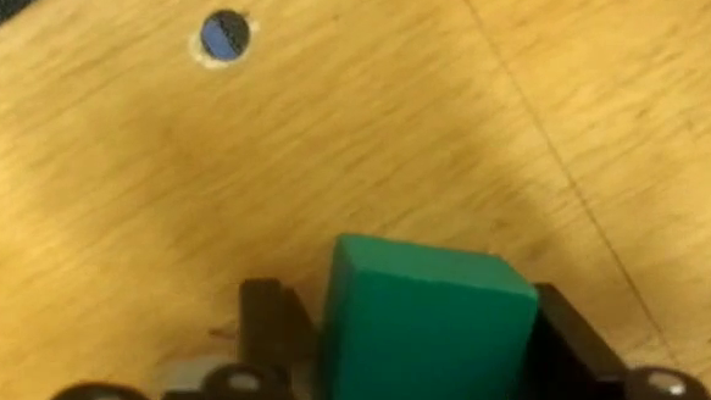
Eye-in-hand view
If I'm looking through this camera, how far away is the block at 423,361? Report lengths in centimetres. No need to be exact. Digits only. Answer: 15
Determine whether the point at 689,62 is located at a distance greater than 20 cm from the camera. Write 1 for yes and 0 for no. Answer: 0
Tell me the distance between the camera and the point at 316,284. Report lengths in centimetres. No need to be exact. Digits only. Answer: 17
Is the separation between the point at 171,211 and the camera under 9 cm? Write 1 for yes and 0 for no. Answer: 0
